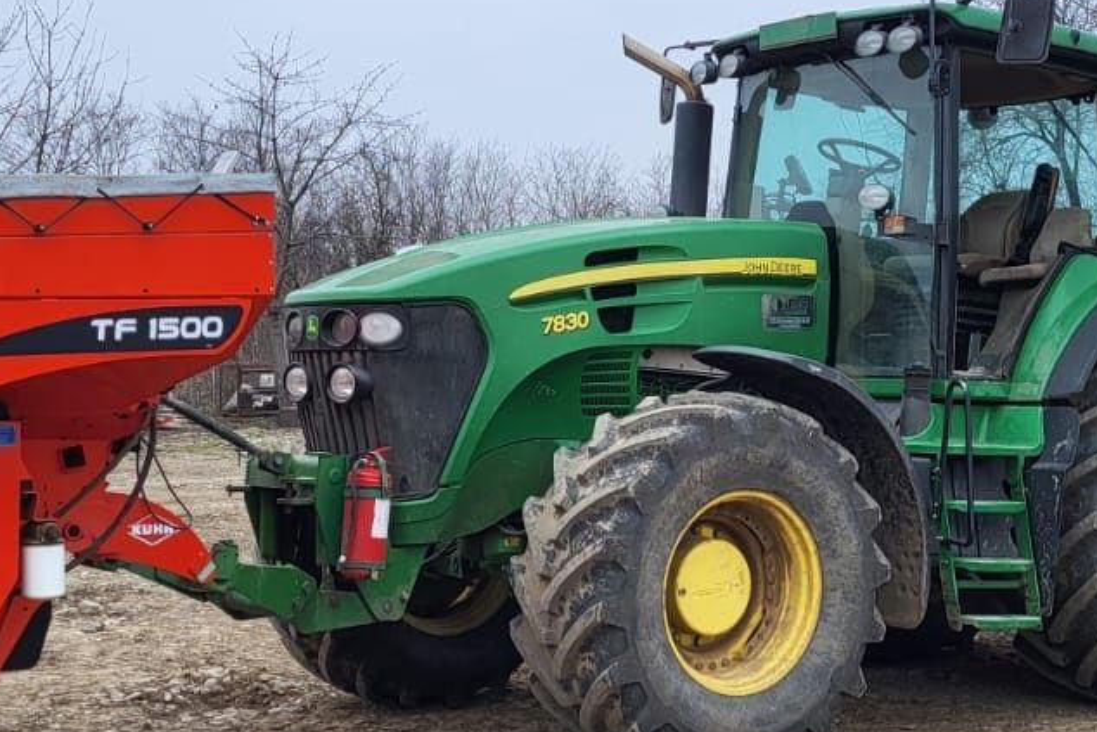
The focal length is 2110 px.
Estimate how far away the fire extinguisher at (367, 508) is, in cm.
567.2
